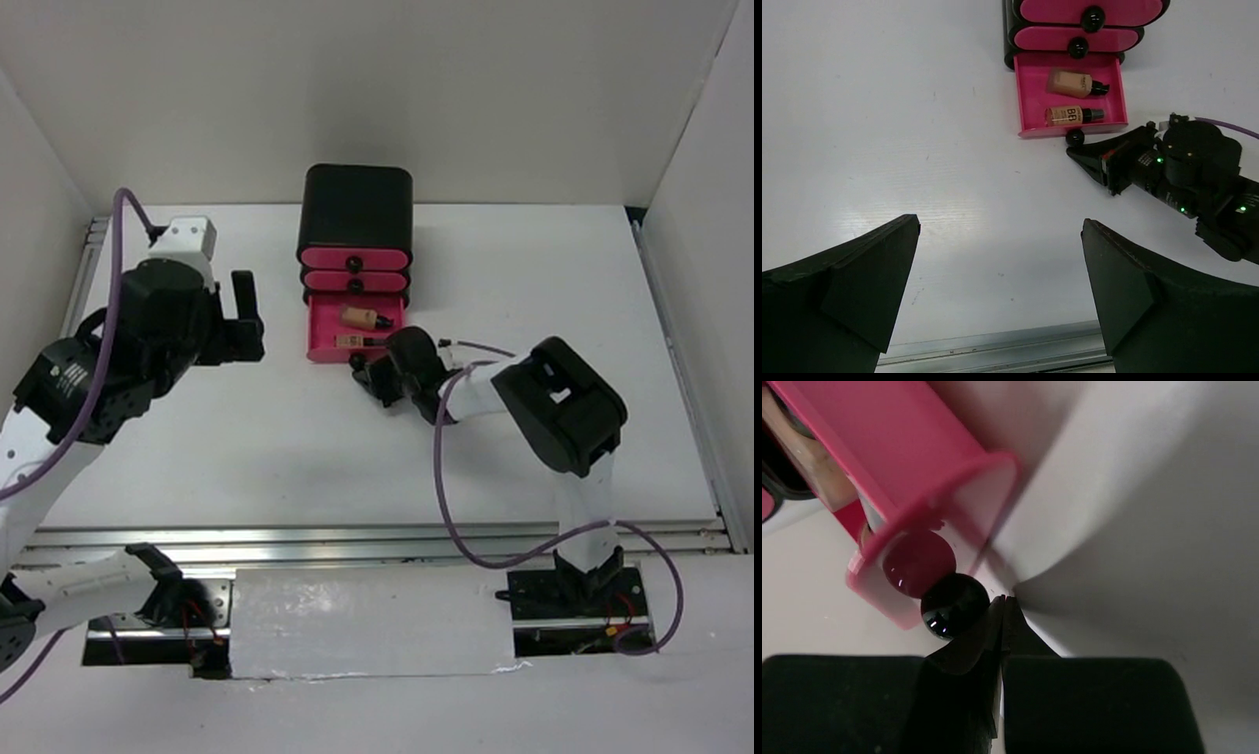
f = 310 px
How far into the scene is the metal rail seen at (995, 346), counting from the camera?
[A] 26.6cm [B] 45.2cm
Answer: B
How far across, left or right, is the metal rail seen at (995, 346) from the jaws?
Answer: 1.7cm to the left.
